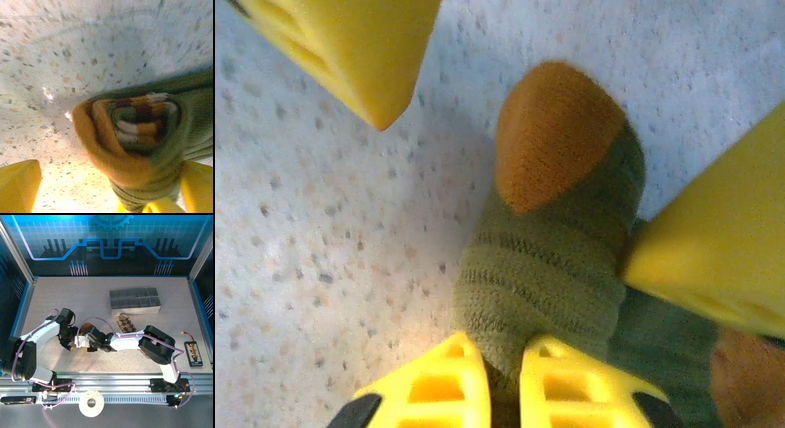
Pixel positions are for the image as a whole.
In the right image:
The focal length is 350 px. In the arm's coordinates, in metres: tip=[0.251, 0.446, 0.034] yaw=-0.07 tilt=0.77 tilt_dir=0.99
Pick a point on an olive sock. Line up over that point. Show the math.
Olive sock: pixel (549, 268)
Spot straight below the gripper: (472, 335)
Offset right in the image ≈ 0.009 m
Offset up in the image ≈ 0.020 m
Image right, in the arm's axes = (cos(yaw), sin(yaw)) = (cos(-0.07), sin(-0.07)) = (0.998, -0.070)
Image up, in the arm's axes = (-sin(yaw), cos(yaw)) = (0.070, 0.998)
Move = offset right · image right + offset up · image up = 0.009 · (0.998, -0.070) + 0.020 · (0.070, 0.998) = (0.010, 0.019) m
Target = tip + move = (0.251, 0.446) + (0.010, 0.019) = (0.261, 0.465) m
Distance to move = √(0.010² + 0.019²) = 0.021 m
Already lined up (within 0.02 m)? 0.021 ≥ 0.02, so no
